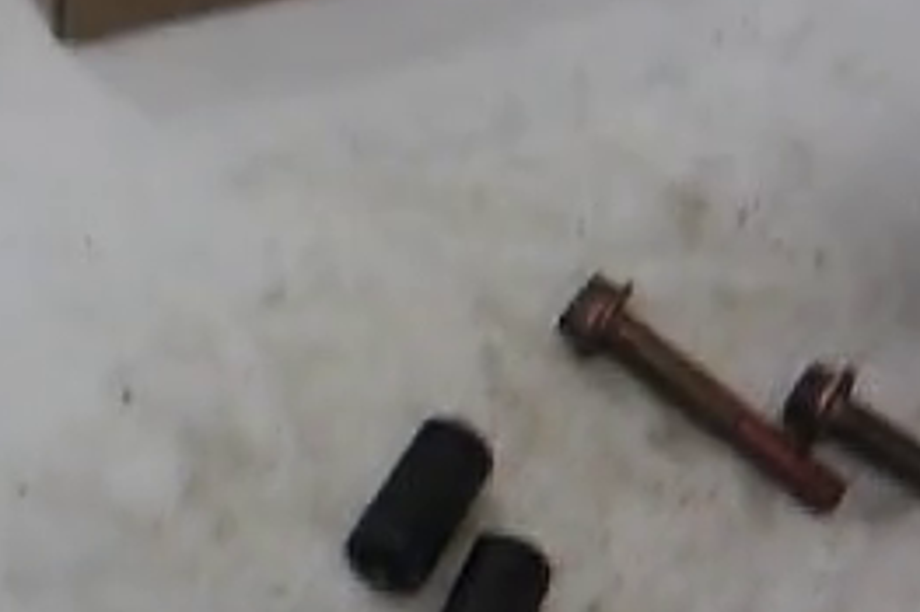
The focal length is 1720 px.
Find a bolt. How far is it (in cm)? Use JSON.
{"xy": [599, 326], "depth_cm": 38.0}
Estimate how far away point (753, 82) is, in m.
0.454
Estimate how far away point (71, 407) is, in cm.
34.9
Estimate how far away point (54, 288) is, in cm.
36.3
